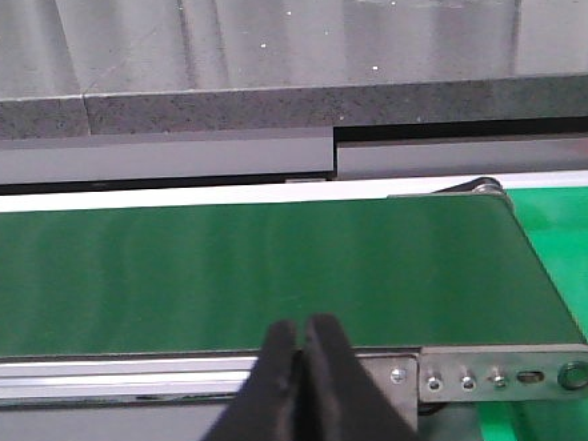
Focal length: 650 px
How far is the spot at (15, 135) away from the spot at (72, 409)? In m, please. Roughly is fine.

Approximately 0.32 m

The spot at (138, 195) and the spot at (184, 428): which is further from the camera?

The spot at (138, 195)

At what distance from the camera does the spot at (380, 231) appear? In m, please. Roughly is fine.

Approximately 0.39 m

Is the spot at (484, 404) at a shallower depth than the spot at (292, 100)? Write 1 for yes and 0 for no.

1

Distance, the spot at (184, 428) to the spot at (484, 404)? In m, please. Roughly is fine.

Approximately 0.16 m

